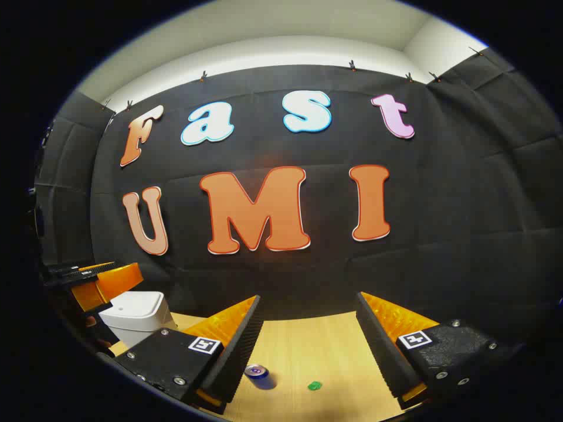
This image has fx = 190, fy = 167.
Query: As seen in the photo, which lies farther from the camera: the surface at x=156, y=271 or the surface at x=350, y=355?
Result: the surface at x=156, y=271
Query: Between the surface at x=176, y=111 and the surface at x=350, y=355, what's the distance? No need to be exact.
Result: 120 cm
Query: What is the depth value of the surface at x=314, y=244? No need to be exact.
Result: 58 cm
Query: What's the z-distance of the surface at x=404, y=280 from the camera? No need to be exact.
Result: 58 cm
